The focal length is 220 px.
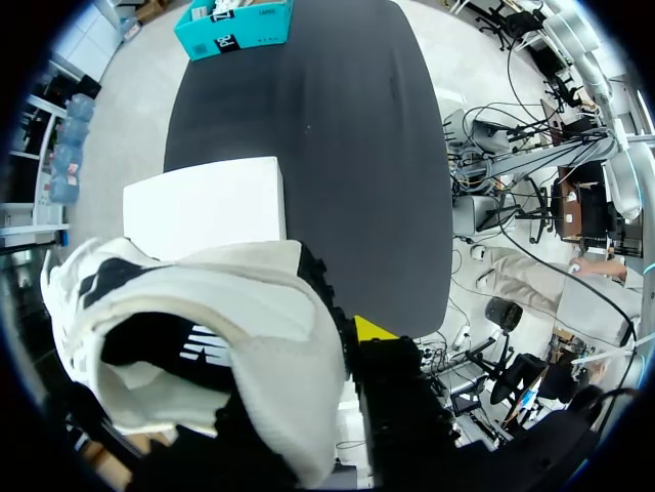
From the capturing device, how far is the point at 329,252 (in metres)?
0.449

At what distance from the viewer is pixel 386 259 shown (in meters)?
0.468

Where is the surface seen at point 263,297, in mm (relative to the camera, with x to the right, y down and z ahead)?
(-27, 22, 81)

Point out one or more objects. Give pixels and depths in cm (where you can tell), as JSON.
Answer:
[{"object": "white shoebox", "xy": [206, 205], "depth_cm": 27.4}, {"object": "shoe", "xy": [206, 350]}]

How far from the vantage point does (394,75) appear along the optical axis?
0.434 meters

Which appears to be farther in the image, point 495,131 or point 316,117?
point 495,131

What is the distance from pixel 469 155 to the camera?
105.0cm

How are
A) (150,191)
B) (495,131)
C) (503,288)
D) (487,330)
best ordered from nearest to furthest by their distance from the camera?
1. (150,191)
2. (495,131)
3. (503,288)
4. (487,330)

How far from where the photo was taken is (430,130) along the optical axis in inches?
18.05

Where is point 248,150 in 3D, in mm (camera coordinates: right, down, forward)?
(-179, -195, 407)

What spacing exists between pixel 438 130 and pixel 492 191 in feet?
2.955

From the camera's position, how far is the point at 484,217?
0.980 metres

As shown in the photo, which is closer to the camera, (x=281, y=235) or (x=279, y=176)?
(x=281, y=235)

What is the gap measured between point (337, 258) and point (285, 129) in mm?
302

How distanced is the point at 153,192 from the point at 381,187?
0.448 meters

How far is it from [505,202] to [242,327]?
1424 mm

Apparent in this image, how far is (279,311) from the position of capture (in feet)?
0.256

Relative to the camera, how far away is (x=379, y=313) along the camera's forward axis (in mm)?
477
